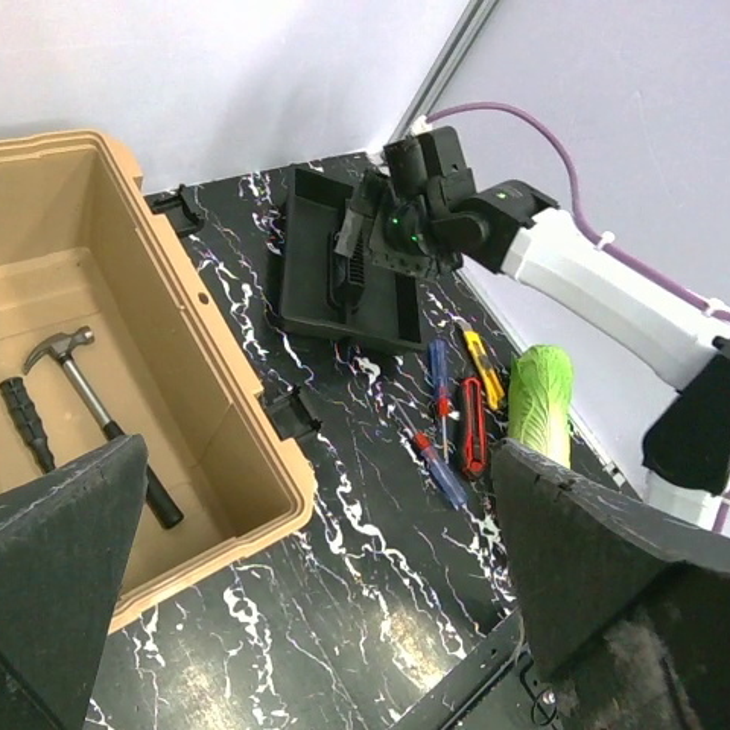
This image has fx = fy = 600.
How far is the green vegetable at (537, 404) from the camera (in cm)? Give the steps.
Real size ≈ 7.9 cm
Edges: (508, 404), (569, 406)
Size in the image = √((569 - 508)² + (406 - 404)²) = 61 px
Distance from the camera = focal length · real size / size in the image = 600 · 7.9 / 61 = 77.7 cm
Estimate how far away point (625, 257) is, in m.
0.48
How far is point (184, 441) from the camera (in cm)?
64.8
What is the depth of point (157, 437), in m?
0.64
